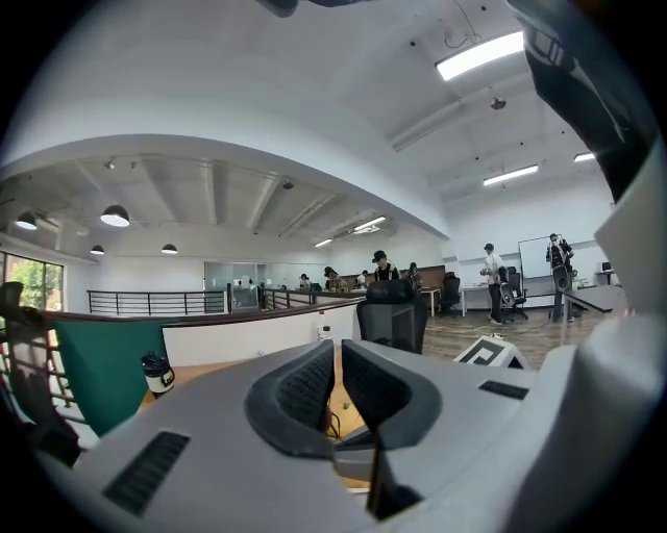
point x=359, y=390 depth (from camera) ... 8.3 cm
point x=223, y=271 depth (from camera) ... 477.2 cm
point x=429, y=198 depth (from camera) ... 301.9 cm
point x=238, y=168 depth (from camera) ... 264.3 cm
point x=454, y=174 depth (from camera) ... 283.0 cm
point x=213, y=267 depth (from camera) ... 458.7 cm
